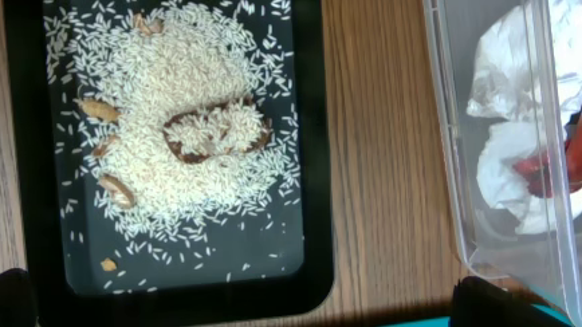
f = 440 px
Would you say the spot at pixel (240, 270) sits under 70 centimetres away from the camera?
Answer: yes
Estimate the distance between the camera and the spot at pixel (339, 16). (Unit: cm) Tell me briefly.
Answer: 31.1 centimetres or so.
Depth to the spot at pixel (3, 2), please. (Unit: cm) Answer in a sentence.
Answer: That's 25.7 centimetres.
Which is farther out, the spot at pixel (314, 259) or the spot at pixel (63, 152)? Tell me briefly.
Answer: Looks like the spot at pixel (314, 259).
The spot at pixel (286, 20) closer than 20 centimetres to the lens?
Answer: no
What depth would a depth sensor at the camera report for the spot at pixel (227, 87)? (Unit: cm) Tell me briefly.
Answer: Roughly 29.4 centimetres from the viewpoint.
